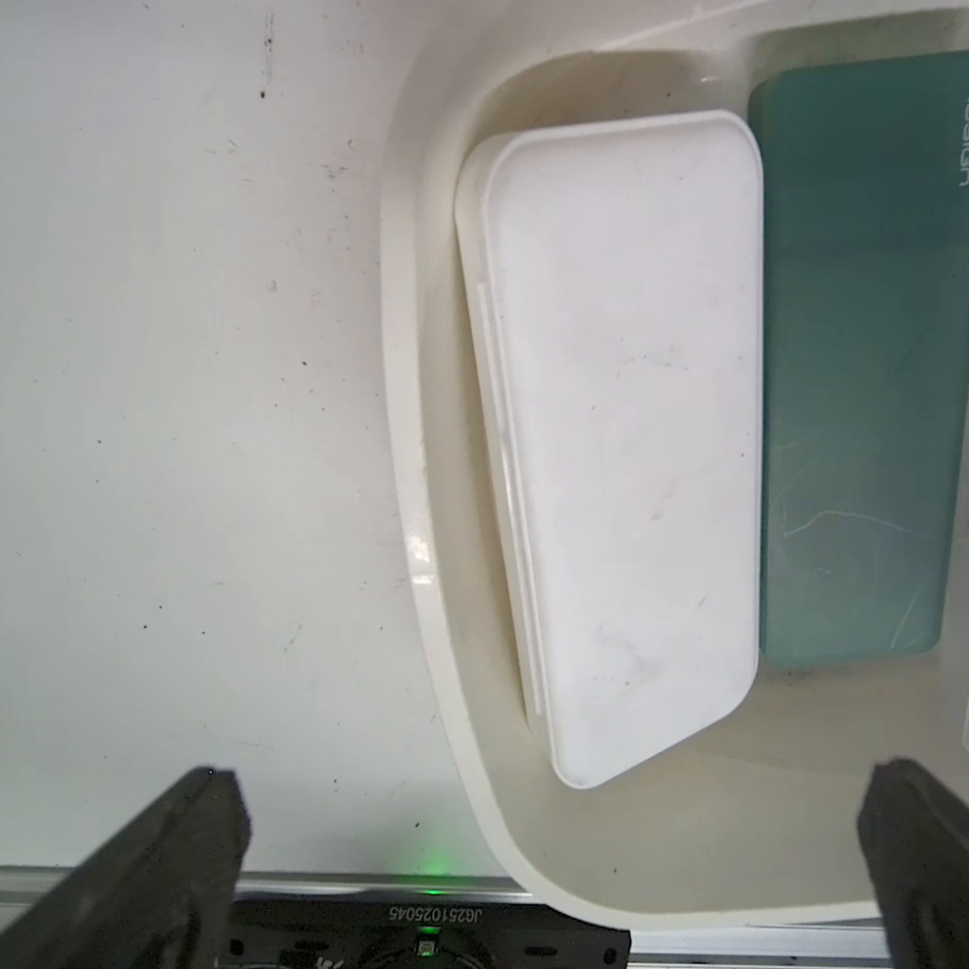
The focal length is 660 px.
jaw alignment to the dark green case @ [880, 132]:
right: 94 mm / up: 71 mm
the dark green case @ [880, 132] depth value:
196 mm
